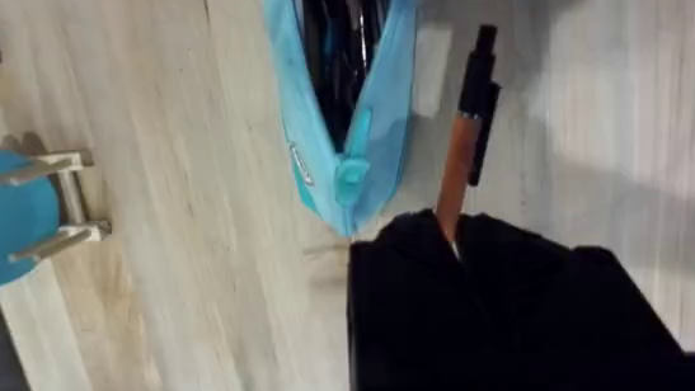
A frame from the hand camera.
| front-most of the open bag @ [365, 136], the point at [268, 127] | The open bag @ [365, 136] |
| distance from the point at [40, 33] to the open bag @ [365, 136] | 323 mm |
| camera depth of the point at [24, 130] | 431 mm |
